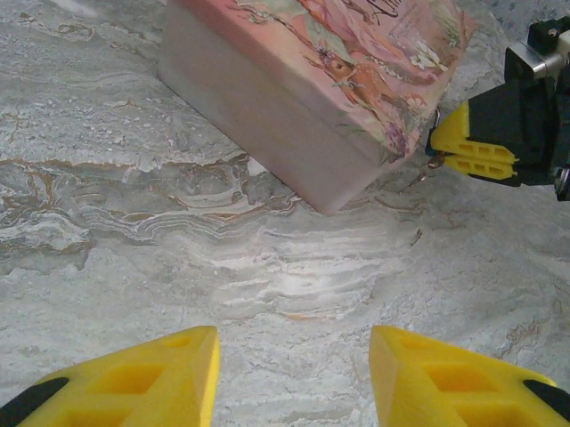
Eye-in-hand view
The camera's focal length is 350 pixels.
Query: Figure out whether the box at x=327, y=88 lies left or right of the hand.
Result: Right
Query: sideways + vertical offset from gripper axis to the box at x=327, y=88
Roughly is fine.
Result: Right by 1 in, up by 2 in
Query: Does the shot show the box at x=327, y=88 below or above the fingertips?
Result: Above
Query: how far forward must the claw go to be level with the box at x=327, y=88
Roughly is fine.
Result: 6 in
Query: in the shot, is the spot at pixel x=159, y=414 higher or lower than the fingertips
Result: Lower
